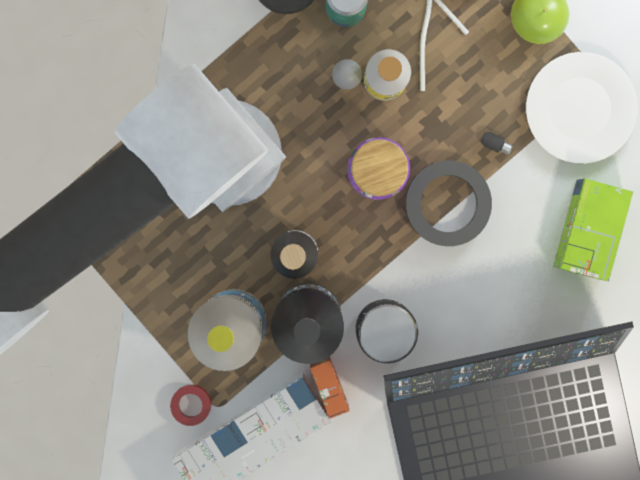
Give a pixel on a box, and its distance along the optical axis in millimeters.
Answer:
(593,229), 2120 millimeters

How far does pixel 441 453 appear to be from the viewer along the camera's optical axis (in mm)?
2188

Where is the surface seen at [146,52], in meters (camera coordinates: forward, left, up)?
(2.977, 0.316, 0.341)

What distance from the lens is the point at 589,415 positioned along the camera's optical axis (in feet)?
7.175

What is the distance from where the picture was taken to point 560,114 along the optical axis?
2.189 metres

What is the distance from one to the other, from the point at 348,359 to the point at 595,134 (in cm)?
44.8

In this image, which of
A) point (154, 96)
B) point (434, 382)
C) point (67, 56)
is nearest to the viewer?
point (154, 96)

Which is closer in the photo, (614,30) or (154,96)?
(154,96)

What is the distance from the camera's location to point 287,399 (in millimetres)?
2135

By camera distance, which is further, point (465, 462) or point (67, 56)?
point (67, 56)

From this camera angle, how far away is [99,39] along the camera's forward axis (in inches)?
117.21

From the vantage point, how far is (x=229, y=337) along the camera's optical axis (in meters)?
1.887

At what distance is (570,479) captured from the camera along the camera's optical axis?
2.189 metres

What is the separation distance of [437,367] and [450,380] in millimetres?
110

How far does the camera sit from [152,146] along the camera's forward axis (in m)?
1.618

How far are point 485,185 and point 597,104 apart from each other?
188 mm

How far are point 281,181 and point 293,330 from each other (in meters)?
0.338

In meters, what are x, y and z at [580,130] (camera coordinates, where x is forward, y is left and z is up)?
(2.190, -0.349, 0.147)
